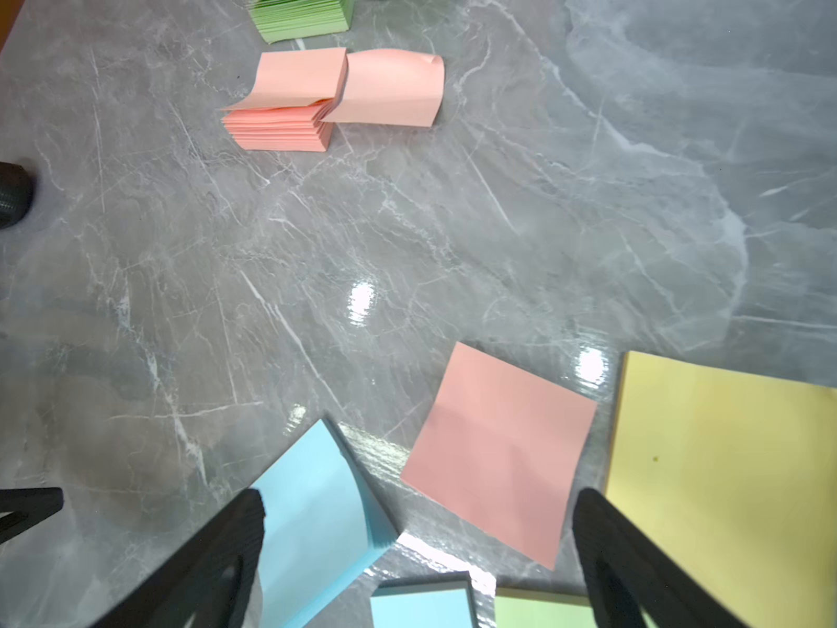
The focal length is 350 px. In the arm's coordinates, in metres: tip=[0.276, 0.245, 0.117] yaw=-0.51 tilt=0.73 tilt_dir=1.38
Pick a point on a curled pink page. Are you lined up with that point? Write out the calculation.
Curled pink page: at (395, 86)
Spot straight below the gripper: (468, 453)
Offset right in the image ~ -0.047 m
Offset up in the image ~ 0.226 m
Image right, in the arm's axes = (cos(yaw), sin(yaw)) = (cos(-0.51), sin(-0.51)) = (0.873, -0.488)
Image up, in the arm's axes = (-sin(yaw), cos(yaw)) = (0.488, 0.873)
Move = offset right * image right + offset up * image up = -0.047 * (0.873, -0.488) + 0.226 * (0.488, 0.873) = (0.069, 0.220) m
Goal = tip + move = (0.276, 0.245) + (0.069, 0.220) = (0.345, 0.465) m
Length of the move = sqrt(0.069**2 + 0.220**2) = 0.231 m
Lined up (within 0.02 m)? 0.231 >= 0.02, so no
